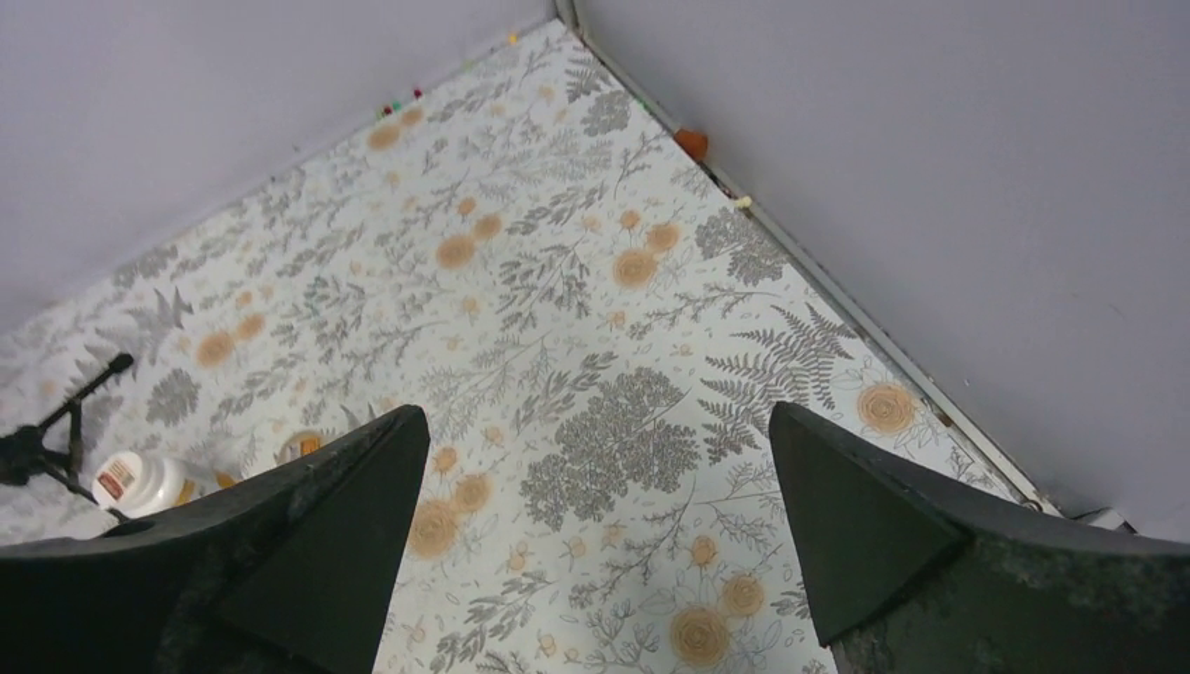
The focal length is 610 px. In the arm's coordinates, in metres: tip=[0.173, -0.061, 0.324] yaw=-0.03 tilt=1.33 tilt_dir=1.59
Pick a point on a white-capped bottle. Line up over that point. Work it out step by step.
White-capped bottle: at (141, 482)
Where the gripper would land: (685, 563)
Error right in the picture: about -0.380 m
Error up in the picture: about 0.052 m
Picture right, in the arm's axes = (cos(yaw), sin(yaw)) = (cos(-0.03), sin(-0.03)) = (1.000, -0.030)
Picture up, in the arm's axes = (-sin(yaw), cos(yaw)) = (0.030, 1.000)
Move = error right * picture right + error up * picture up = -0.380 * (1.000, -0.030) + 0.052 * (0.030, 1.000) = (-0.378, 0.063) m
Target = tip + move = (0.173, -0.061) + (-0.378, 0.063) = (-0.205, 0.002) m
Distance to move = sqrt((-0.378)^2 + 0.063^2) = 0.383 m
Already lined up (within 0.02 m)? 0.383 >= 0.02, so no
